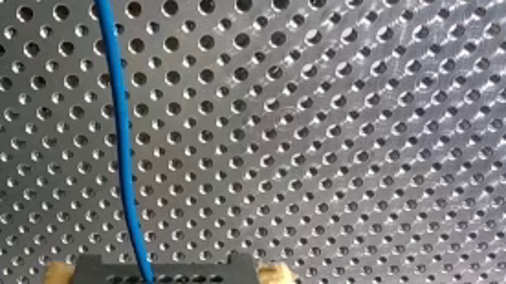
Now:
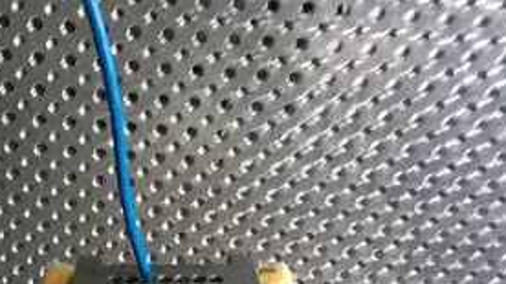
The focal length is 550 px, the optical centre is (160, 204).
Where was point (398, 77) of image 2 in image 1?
out of view
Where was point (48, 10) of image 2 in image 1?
out of view
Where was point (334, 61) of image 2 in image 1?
out of view
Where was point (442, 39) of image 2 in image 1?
out of view
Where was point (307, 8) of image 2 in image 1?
out of view
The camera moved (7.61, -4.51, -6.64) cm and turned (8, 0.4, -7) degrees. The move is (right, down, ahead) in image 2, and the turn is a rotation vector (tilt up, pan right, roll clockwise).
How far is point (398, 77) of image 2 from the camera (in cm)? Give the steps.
Same point in image 1: out of view, so can't triangulate
Depth by eye ≈ 32.3 cm
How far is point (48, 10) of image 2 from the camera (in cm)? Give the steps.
Same point in image 1: out of view, so can't triangulate
Depth by eye ≈ 32.0 cm
